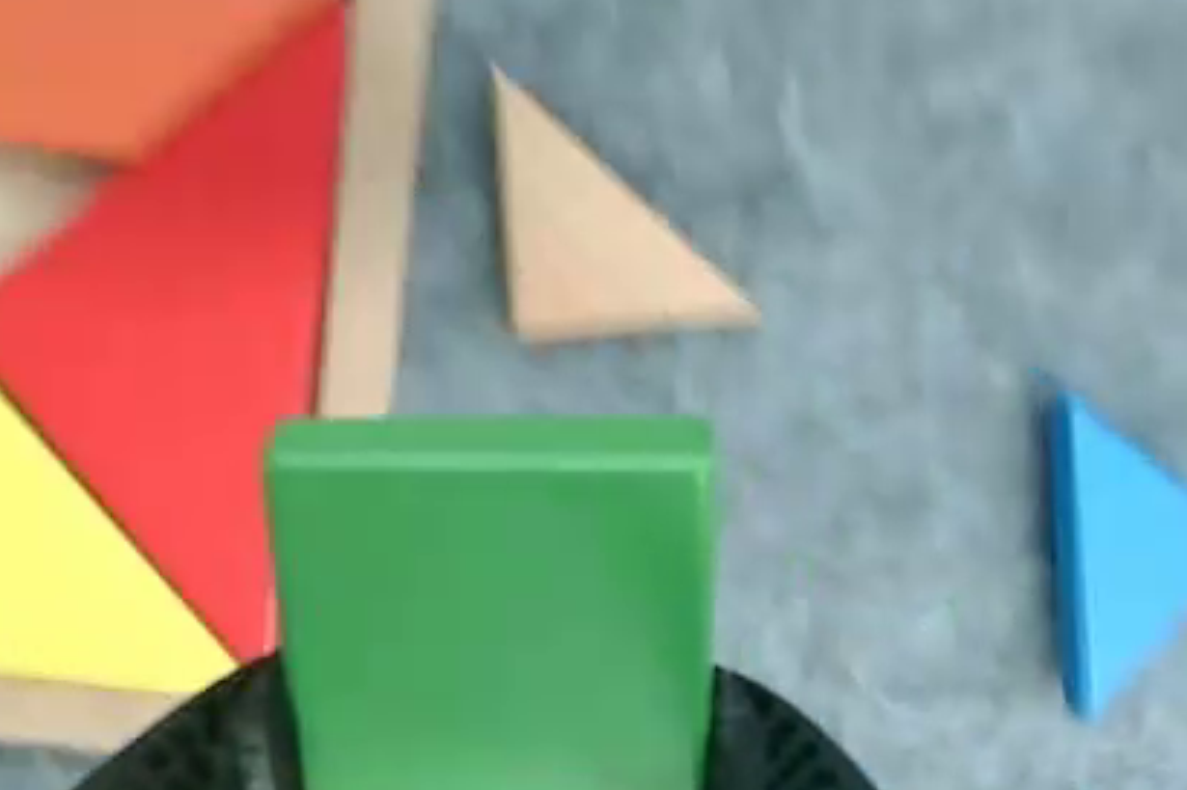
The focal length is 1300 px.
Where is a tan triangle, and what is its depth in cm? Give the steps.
Location: (603, 232)
Opposite edges: (510, 320), (630, 191)
Apparent span = √((630 - 510)² + (320 - 191)²) = 176 px
Real span ≈ 2.3 cm
Depth = focal length · real span / apparent span = 1300 · 2.3 / 176 = 17.0 cm
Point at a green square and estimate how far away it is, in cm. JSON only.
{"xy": [493, 612], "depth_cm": 10.5}
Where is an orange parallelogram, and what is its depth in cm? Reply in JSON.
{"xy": [53, 41], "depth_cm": 16.6}
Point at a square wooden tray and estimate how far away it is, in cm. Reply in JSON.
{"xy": [389, 172], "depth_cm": 17.2}
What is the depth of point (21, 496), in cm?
18.3
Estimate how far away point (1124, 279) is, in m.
0.183
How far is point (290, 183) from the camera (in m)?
0.171
